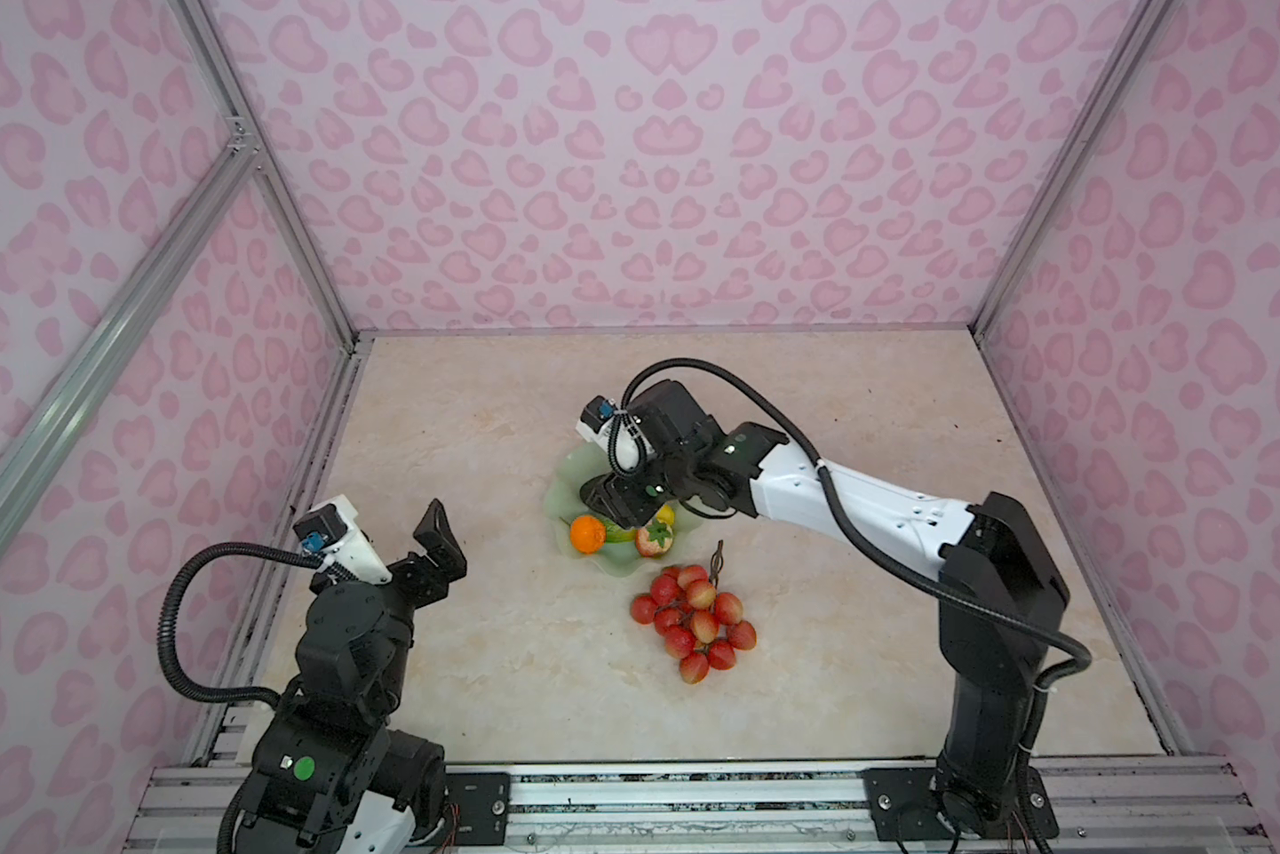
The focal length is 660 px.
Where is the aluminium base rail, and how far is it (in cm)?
(1145, 821), 74.1 cm
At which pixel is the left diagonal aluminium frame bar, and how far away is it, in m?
(238, 158), 0.904 m
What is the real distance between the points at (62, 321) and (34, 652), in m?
0.32
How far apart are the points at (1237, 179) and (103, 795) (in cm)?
142.0
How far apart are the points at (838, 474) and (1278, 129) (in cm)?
63.5
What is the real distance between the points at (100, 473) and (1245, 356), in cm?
127.0
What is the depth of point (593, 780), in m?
0.78
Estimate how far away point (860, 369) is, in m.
1.18
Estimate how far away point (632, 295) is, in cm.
120.7
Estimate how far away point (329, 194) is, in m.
1.05
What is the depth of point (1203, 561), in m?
0.82
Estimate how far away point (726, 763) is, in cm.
78.2
